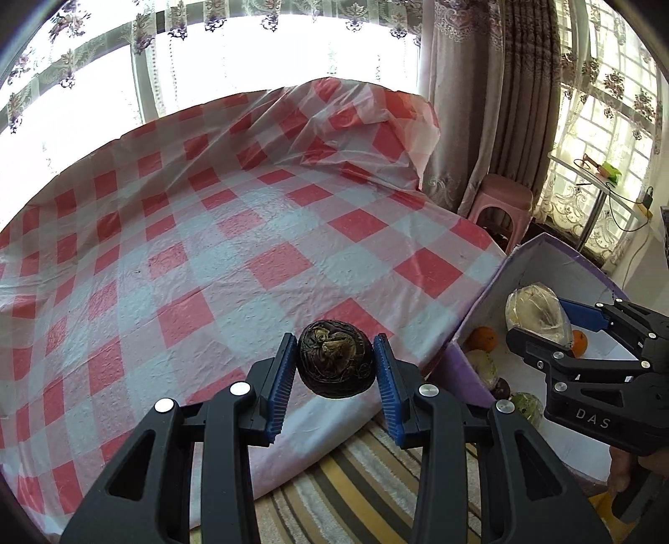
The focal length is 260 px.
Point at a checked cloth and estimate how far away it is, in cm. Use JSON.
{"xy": [208, 251], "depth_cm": 29.0}
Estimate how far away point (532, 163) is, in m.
1.021
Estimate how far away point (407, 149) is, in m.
0.359
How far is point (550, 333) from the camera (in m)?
0.132
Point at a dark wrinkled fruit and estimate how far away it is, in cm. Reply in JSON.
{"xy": [335, 364], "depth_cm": 10.5}
